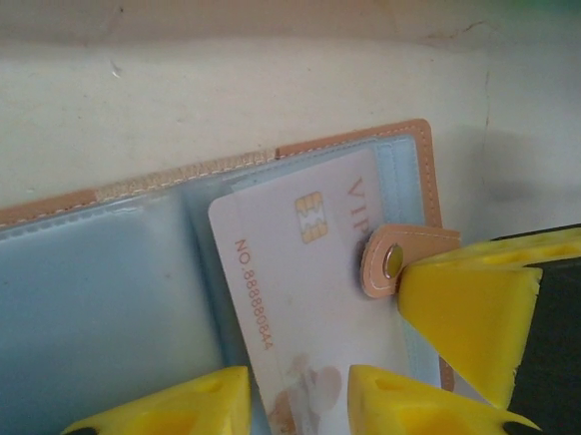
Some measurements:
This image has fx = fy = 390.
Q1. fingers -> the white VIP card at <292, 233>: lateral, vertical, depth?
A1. left by 0.1cm, then up by 3.1cm, then forward by 2.0cm

